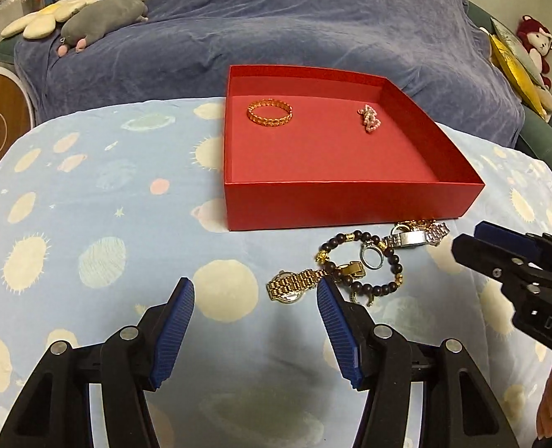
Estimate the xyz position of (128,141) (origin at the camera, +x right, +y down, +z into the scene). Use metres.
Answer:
(-0.175, -0.099, 0.258)

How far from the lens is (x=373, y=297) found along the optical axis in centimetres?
17.4

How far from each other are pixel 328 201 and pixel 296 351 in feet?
0.344

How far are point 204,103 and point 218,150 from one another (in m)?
0.115

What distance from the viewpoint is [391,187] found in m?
0.178

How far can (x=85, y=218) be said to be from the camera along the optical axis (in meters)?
0.188

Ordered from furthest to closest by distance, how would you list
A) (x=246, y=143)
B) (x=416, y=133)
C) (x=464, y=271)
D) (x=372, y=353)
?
(x=416, y=133) → (x=246, y=143) → (x=464, y=271) → (x=372, y=353)

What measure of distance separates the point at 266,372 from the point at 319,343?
0.039m

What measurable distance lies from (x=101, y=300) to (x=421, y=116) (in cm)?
38.7

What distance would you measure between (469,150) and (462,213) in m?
0.191

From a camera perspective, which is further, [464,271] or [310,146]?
[310,146]

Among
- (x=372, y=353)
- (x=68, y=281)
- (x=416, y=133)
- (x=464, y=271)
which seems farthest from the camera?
(x=416, y=133)

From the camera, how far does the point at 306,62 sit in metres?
0.662

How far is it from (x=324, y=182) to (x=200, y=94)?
2.373ft

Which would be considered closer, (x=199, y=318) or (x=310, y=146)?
(x=199, y=318)

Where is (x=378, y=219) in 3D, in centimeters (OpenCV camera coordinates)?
(8.8, -0.4, 20.8)

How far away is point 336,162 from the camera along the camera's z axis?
0.849 ft

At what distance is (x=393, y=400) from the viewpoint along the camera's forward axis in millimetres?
50

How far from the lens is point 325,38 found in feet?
2.110

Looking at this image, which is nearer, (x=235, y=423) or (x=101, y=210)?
(x=235, y=423)

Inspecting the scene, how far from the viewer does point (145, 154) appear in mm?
245

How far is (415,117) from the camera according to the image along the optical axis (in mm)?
283

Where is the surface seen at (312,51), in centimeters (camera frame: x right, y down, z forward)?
(12.0, -52.0, 64.3)
